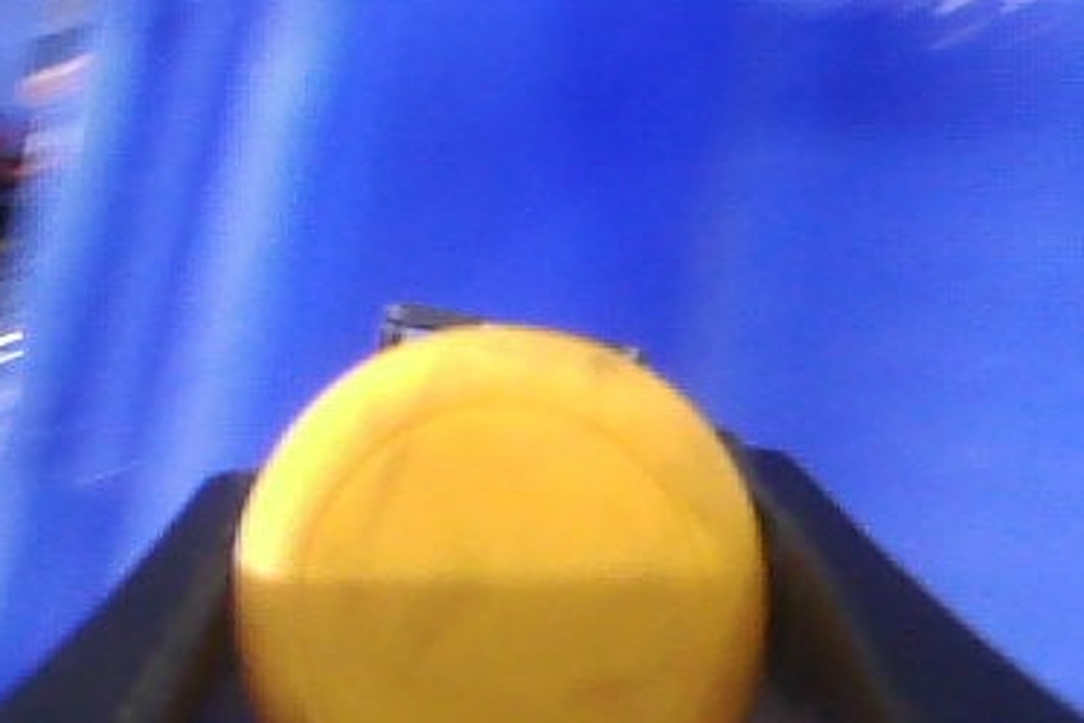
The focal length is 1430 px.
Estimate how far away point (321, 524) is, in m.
0.10
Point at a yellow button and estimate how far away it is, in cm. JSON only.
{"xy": [501, 553], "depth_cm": 9.7}
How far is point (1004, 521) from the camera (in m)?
0.32
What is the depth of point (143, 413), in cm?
28.3
